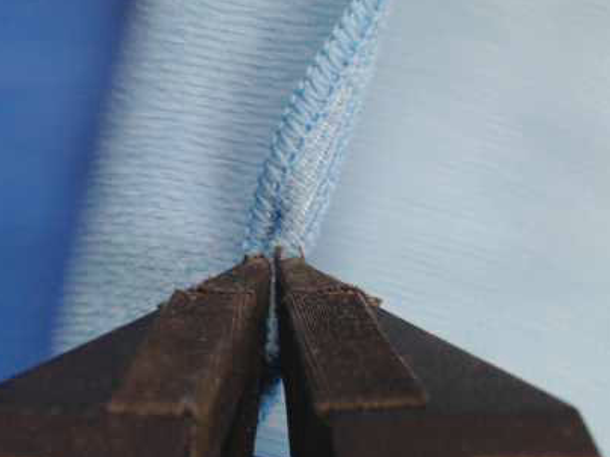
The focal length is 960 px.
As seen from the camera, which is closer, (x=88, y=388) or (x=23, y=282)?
(x=88, y=388)

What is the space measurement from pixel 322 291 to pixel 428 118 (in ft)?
0.27

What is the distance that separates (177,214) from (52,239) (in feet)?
0.09

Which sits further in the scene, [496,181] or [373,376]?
[496,181]

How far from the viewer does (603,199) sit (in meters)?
0.20

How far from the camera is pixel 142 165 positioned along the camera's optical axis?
18.7cm

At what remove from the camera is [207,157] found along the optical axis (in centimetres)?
18.6

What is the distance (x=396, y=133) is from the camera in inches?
7.90

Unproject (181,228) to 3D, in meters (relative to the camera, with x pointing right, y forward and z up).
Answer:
(-0.024, 0.184, 0.000)

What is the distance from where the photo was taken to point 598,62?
20.1 cm

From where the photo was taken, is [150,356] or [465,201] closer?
[150,356]

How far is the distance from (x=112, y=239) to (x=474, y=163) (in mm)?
75

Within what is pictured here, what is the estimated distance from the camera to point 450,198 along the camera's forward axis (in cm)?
19.7

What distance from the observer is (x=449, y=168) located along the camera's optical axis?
0.20 metres

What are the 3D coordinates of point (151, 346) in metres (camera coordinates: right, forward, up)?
(-0.016, 0.100, -0.012)

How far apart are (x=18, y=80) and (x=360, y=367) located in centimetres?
12.3

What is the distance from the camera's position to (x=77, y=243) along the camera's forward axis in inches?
7.37

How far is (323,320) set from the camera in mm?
114

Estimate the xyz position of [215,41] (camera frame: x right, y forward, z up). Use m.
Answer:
(-0.018, 0.191, 0.037)

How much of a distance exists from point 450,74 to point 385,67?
1.4cm

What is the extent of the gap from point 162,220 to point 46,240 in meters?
0.02
